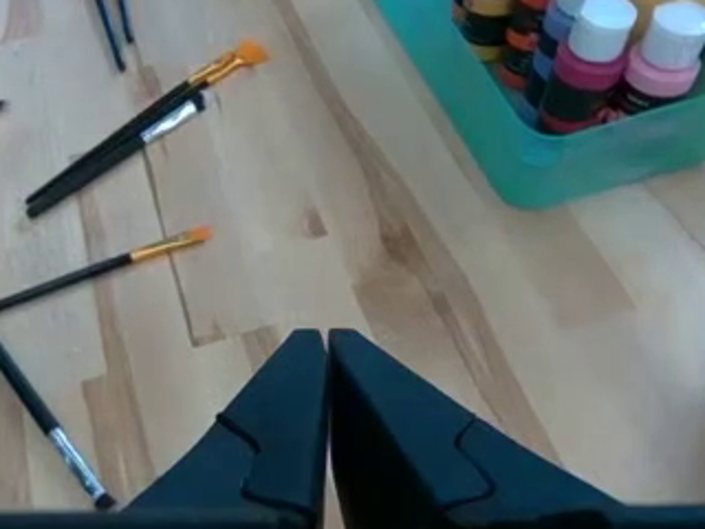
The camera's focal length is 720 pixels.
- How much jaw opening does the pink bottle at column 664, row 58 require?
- 3.3 centimetres
